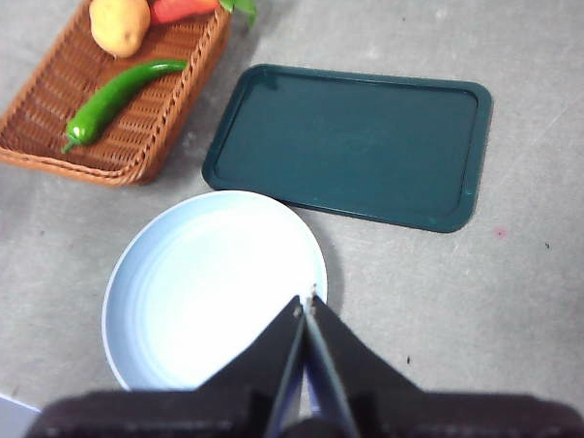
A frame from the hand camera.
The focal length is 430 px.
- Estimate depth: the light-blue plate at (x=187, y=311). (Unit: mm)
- 396 mm
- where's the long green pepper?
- it's in the brown woven basket.
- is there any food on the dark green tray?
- no, it's empty.
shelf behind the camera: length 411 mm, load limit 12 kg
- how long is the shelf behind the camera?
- the shelf is listed as 411 mm long.
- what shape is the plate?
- the plate is round.
